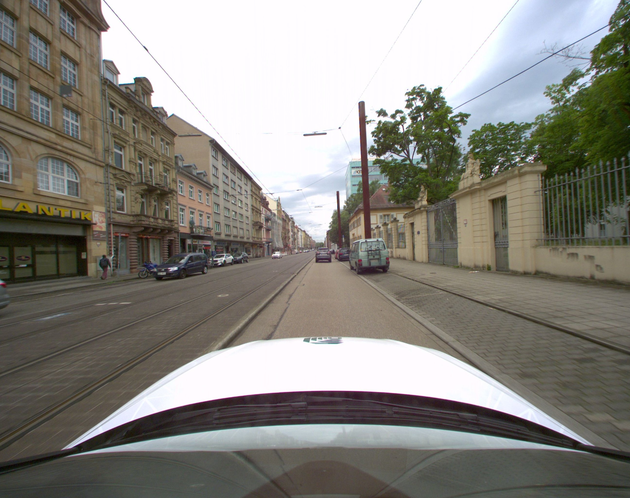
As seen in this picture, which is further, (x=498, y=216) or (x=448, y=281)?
(x=498, y=216)

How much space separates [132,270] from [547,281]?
86.7 feet

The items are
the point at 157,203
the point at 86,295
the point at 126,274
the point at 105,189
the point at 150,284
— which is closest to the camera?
the point at 86,295

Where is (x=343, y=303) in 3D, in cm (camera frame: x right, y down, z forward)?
(66, 155, 659)

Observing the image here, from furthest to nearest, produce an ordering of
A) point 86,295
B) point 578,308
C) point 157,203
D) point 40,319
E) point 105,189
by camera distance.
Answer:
point 157,203 → point 105,189 → point 86,295 → point 40,319 → point 578,308

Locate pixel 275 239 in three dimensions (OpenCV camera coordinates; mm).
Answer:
(-14580, -2733, 77753)

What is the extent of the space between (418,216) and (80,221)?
23.6m

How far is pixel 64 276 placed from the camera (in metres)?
17.3

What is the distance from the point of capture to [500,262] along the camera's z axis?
412 inches

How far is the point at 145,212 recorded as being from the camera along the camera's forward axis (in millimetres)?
22139

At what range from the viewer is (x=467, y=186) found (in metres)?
11.5

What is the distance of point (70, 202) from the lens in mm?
15421

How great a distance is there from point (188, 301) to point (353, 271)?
10528 millimetres

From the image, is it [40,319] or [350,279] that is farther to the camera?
[350,279]

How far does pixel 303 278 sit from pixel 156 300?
6.78m

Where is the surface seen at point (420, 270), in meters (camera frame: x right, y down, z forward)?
(5.52, 1.22, 12.82)

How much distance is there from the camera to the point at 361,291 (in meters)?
8.25

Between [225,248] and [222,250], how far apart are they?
410 centimetres

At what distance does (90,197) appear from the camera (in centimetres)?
1679

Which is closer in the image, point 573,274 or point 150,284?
point 573,274

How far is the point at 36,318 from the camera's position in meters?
5.77

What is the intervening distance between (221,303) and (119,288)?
30.4 feet

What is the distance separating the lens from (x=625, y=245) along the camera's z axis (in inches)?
235
